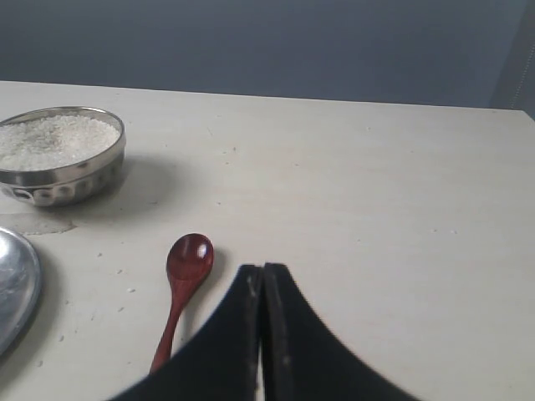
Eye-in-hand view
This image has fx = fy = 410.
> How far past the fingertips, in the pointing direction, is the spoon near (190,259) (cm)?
Looking down the gripper's axis, the fingertips are behind the spoon near (190,259) by 20.4 centimeters.
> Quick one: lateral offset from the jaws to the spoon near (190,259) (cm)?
The left-right offset of the spoon near (190,259) with respect to the end effector is 6.2 centimeters to the left.
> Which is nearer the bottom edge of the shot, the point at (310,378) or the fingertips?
The point at (310,378) is closer to the bottom edge than the fingertips.
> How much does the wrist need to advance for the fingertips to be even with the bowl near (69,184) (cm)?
The along-axis distance from the fingertips to the bowl near (69,184) works out to 25.6 centimeters.
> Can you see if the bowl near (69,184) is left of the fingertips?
Yes.
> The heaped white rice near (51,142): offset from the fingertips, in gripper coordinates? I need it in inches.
Measured from the fingertips in the gripper frame, the heaped white rice near (51,142) lies 8.9 inches to the left, 1.7 inches down and 13.1 inches forward.
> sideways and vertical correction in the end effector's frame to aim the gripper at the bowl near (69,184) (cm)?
The in-plane displacement from the gripper axis to the bowl near (69,184) amounts to 17.6 centimeters to the left and 6.1 centimeters down.
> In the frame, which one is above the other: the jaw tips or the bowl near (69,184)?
In the frame, the bowl near (69,184) is above the jaw tips.
